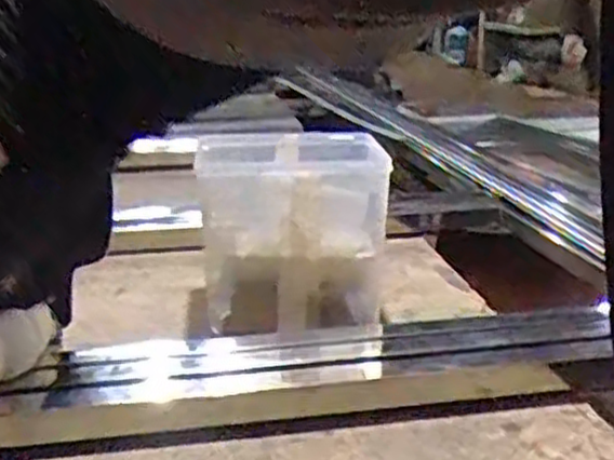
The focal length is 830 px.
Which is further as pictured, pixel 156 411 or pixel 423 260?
pixel 423 260

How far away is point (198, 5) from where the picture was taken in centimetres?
34.9

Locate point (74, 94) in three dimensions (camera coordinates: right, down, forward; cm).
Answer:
(-10.5, -6.1, 37.0)

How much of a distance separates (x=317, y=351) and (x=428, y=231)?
0.421m

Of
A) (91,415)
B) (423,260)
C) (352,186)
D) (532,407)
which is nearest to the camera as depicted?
(91,415)

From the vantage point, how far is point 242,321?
70.3cm

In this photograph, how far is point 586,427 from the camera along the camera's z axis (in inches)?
22.90

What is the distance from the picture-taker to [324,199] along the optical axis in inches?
26.98

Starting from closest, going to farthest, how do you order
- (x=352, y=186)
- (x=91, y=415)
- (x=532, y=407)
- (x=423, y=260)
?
(x=91, y=415) < (x=532, y=407) < (x=352, y=186) < (x=423, y=260)

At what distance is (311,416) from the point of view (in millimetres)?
567

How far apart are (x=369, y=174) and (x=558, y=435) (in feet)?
0.848

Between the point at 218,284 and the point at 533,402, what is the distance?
0.291 metres

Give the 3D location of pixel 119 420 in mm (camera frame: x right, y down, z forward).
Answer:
(-124, 126, 545)

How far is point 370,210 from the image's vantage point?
0.710 metres

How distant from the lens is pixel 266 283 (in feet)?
2.341

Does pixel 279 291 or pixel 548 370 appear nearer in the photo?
pixel 548 370

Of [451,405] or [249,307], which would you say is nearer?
[451,405]

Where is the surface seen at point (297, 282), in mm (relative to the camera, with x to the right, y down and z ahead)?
(-8, 45, 716)

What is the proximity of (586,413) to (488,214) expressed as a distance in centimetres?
47.8

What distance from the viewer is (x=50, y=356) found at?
23.45 inches

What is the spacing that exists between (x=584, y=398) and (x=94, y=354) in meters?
0.368

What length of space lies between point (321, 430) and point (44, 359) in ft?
0.672

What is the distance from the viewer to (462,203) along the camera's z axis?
1.018 meters
